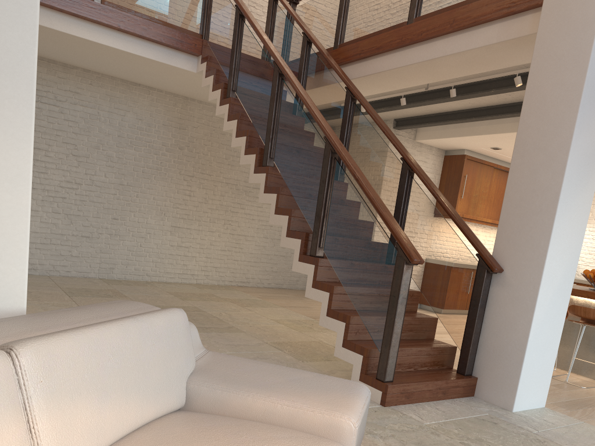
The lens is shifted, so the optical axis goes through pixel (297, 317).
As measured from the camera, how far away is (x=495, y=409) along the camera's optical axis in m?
3.84

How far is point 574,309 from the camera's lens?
16.4 feet

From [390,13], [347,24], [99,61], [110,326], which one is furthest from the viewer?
[99,61]

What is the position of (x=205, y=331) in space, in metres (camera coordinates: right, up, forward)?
(-0.92, -0.15, 5.07)

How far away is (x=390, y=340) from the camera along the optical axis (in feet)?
11.5

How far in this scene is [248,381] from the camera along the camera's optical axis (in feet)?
6.81

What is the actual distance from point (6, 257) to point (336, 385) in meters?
1.32

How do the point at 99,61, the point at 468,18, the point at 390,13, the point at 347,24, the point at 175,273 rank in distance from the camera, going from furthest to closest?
the point at 175,273, the point at 99,61, the point at 347,24, the point at 390,13, the point at 468,18

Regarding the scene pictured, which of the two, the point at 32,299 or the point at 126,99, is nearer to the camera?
the point at 32,299

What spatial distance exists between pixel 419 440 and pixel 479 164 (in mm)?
7091

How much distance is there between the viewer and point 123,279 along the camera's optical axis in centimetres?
778

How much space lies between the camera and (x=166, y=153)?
7730 mm

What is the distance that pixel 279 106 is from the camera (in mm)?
4812

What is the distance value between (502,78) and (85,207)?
5.65m

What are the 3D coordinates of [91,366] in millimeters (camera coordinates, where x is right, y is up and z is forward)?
(-612, -145, 1505)

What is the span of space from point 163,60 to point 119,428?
5767 mm

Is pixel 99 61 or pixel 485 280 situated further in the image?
pixel 99 61

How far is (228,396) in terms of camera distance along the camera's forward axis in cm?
198

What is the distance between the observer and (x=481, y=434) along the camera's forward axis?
3258mm

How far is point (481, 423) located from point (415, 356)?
28.8 inches

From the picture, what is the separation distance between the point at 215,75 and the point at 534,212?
4.02 meters

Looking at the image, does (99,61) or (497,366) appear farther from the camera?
(99,61)

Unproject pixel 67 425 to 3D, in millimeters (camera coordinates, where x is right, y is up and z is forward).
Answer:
(-627, -296, 1382)
